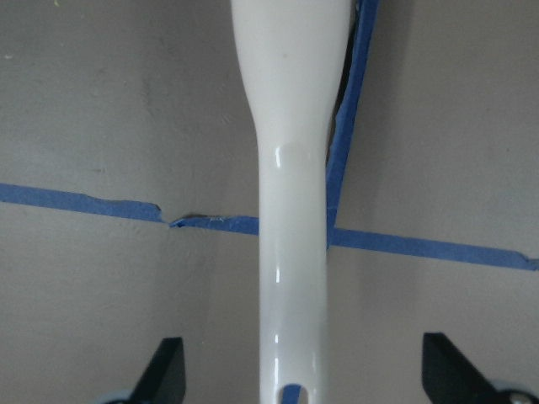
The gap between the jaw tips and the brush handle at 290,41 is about 11.5 cm.
